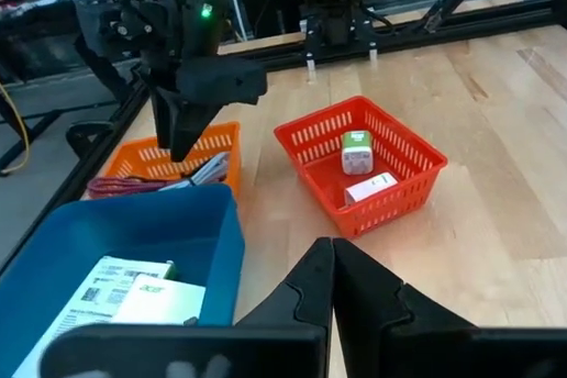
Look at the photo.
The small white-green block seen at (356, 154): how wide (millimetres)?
32mm
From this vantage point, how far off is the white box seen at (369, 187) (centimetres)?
32.0cm
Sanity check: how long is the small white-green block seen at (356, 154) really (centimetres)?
4.8cm
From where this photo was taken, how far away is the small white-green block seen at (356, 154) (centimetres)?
38.0cm
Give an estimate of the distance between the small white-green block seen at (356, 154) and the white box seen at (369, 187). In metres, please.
0.070m
